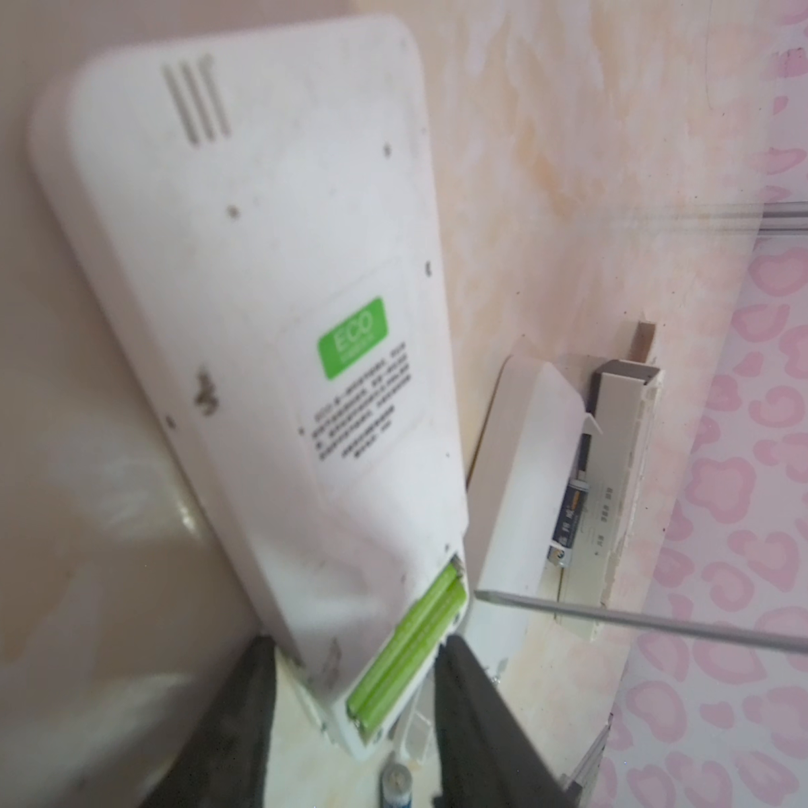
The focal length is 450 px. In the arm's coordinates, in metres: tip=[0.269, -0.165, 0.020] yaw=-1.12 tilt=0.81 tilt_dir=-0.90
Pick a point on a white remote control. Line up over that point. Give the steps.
White remote control: at (256, 293)
Going straight down, the gripper lands at: (349, 664)
Error right in the picture: about -0.021 m
Error up in the picture: about 0.072 m
Picture right, in the arm's axes = (cos(yaw), sin(yaw)) = (cos(-1.12), sin(-1.12)) = (0.436, -0.900)
Picture up, in the arm's axes = (-sin(yaw), cos(yaw)) = (0.900, 0.436)
Move = error right * picture right + error up * picture up = -0.021 * (0.436, -0.900) + 0.072 * (0.900, 0.436) = (0.056, 0.050) m
Goal = tip + move = (0.269, -0.165) + (0.056, 0.050) = (0.325, -0.115) m
Length of the move = sqrt(0.056^2 + 0.050^2) = 0.075 m
Lined up before the move (within 0.02 m)? 0.075 >= 0.02, so no
